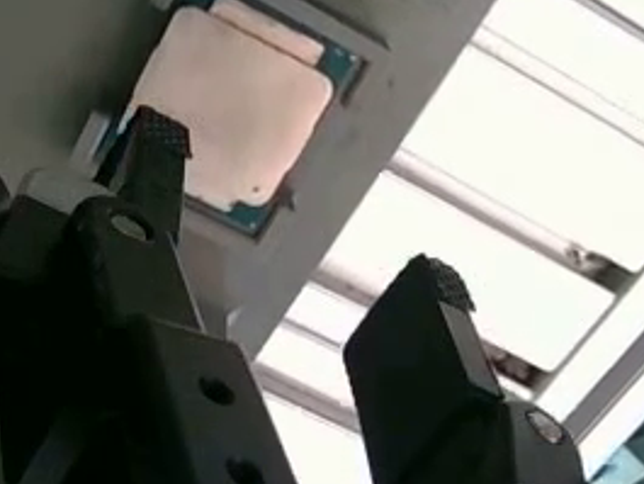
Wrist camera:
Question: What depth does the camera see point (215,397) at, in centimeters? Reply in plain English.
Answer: From the viewpoint of this photo, point (215,397) is 9.1 cm away.

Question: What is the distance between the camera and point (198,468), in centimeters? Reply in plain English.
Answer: The camera sees point (198,468) at a depth of 7.8 cm.

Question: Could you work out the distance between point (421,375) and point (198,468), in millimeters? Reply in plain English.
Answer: distance from point (421,375) to point (198,468) is roughly 70 mm

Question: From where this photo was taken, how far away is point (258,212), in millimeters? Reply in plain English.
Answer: Seen from the camera, point (258,212) lies at a depth of 252 mm.

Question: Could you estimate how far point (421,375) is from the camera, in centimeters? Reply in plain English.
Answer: Point (421,375) is at a depth of 14.3 cm.

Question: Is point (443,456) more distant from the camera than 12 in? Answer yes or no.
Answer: No.

